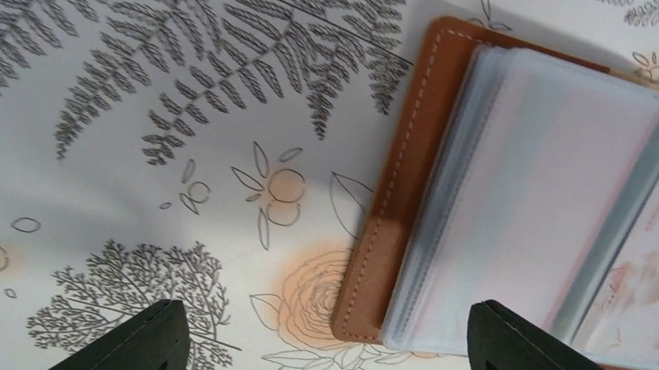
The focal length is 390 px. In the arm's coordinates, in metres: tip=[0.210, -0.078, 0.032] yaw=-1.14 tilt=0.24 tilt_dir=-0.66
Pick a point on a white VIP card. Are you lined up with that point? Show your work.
White VIP card: pixel (638, 333)
Spot straight below the gripper: (310, 263)
Gap right in the picture ≈ 0.118 m
Gap up in the picture ≈ -0.038 m
Picture right, in the arm's axes = (cos(yaw), sin(yaw)) = (cos(-1.14), sin(-1.14)) = (0.418, -0.909)
Picture up, in the arm's axes = (-sin(yaw), cos(yaw)) = (0.909, 0.418)
Move = gap right × picture right + gap up × picture up = 0.118 × (0.418, -0.909) + (-0.038) × (0.909, 0.418) = (0.015, -0.123) m
New position = tip + move = (0.210, -0.078) + (0.015, -0.123) = (0.225, -0.201) m
Length of the move = √(0.015² + (-0.123)²) = 0.124 m
Lined up (within 0.02 m)? 0.124 ≥ 0.02, so no
